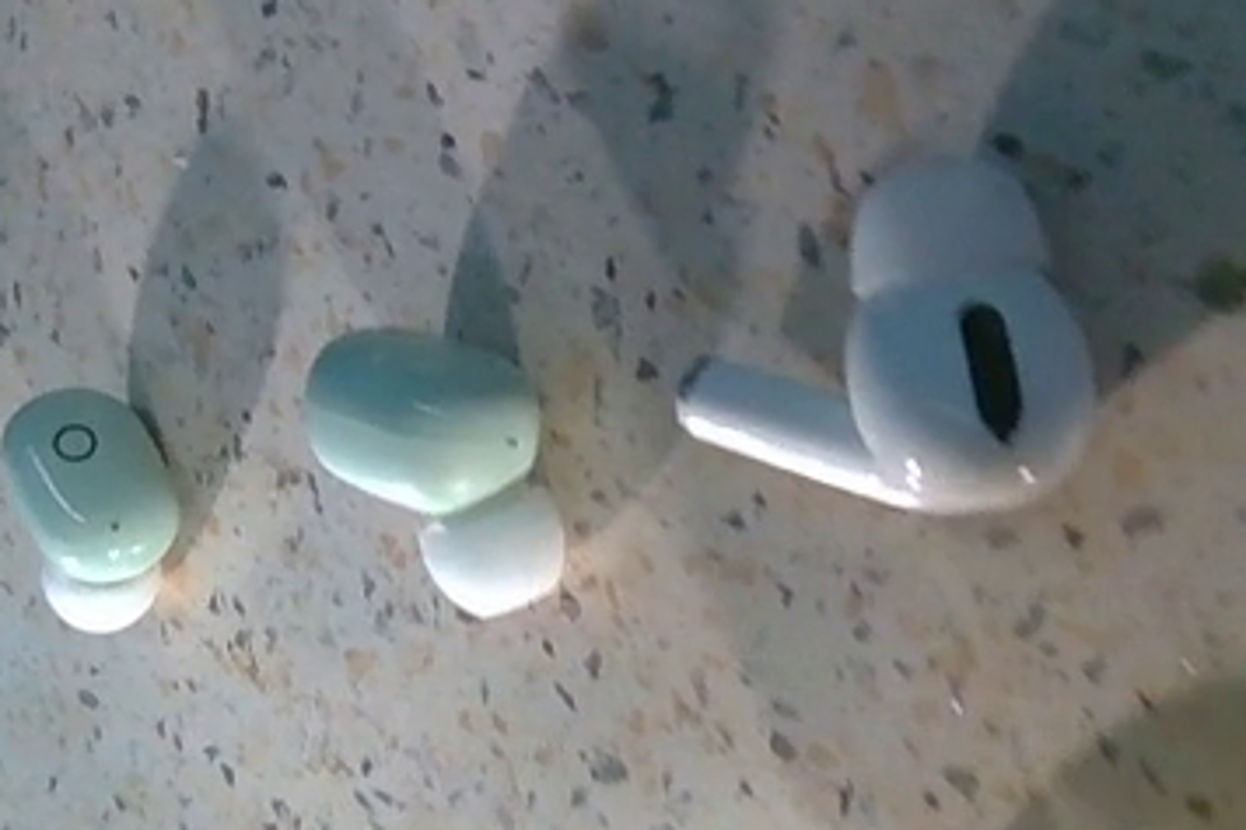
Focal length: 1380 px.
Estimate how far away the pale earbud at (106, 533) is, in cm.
15.7
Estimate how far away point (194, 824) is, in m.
0.168
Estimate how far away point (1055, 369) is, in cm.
8.1
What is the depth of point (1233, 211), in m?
0.084
